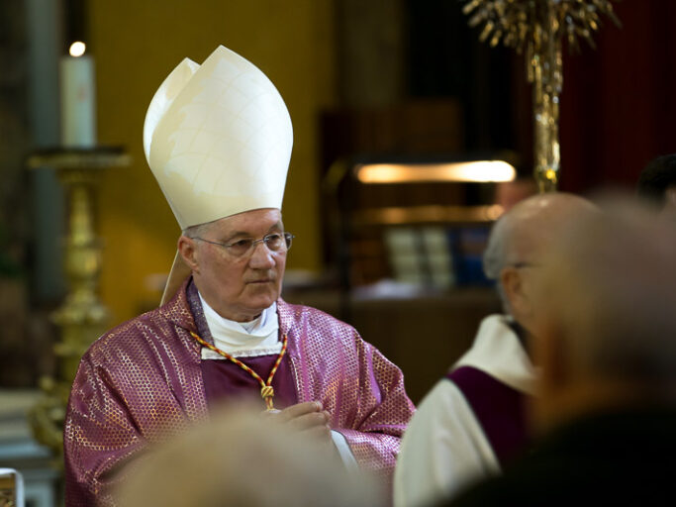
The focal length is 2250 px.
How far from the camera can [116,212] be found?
1506 centimetres

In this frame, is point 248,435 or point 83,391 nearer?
point 248,435

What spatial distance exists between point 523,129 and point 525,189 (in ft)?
23.9

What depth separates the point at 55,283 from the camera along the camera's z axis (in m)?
14.8

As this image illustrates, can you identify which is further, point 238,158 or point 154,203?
point 154,203

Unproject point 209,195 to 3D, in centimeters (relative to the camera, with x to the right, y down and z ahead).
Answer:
(-31, -14, 543)

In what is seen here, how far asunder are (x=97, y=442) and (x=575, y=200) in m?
1.42

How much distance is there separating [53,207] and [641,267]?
12904 mm

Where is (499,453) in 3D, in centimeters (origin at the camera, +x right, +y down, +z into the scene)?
(26, 32, 361)

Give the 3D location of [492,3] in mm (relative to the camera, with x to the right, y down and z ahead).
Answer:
(384, -622, 5606)

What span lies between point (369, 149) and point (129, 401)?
32.1 ft

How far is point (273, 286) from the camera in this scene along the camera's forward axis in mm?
5163

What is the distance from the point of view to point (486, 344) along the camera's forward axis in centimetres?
373

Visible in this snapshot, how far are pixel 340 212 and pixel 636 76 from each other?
4.45 m

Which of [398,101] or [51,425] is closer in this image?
[51,425]

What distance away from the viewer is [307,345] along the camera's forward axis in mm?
5382

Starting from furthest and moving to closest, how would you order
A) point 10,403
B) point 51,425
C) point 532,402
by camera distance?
1. point 10,403
2. point 51,425
3. point 532,402

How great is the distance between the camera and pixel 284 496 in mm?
1834

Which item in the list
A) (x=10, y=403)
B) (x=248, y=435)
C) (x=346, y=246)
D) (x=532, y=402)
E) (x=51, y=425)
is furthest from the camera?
(x=10, y=403)

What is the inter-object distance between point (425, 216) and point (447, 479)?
10597 mm

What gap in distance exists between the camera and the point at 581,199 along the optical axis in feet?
13.1

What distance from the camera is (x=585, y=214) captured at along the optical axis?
2.42m

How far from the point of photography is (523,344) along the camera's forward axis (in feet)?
12.1
